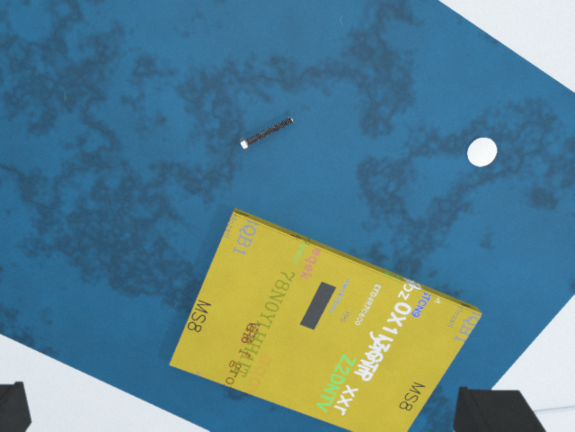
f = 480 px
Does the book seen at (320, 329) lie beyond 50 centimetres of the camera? No.
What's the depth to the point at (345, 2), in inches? 11.8 inches.
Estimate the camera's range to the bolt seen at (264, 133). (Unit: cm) 32.0 centimetres.
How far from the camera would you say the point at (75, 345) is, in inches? 15.0 inches.
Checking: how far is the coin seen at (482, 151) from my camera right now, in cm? 32.6 centimetres.
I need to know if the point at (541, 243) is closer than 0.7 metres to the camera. Yes.
